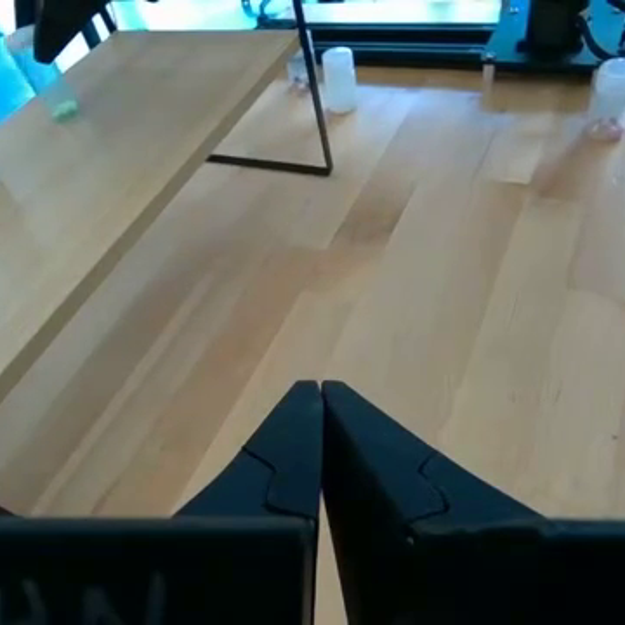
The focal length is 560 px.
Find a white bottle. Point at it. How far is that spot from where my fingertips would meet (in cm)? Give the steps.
Where the fingertips would meet: pixel (317, 416), depth ≈ 11.0 cm
White bottle: pixel (339, 70), depth ≈ 59.9 cm
Forward = object depth − fingertip depth = 59.9 − 11.0 = 48.9 cm
Right of the fingertips ≈ 6.9 cm
Down from the fingertips ≈ -28.4 cm
Distance = √(forward² + right² + down²) = √(48.9² + 6.9² + (-28.4)²) = 57.0 cm
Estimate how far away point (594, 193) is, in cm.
46.9
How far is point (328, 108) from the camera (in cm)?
63.9
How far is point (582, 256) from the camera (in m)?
0.427
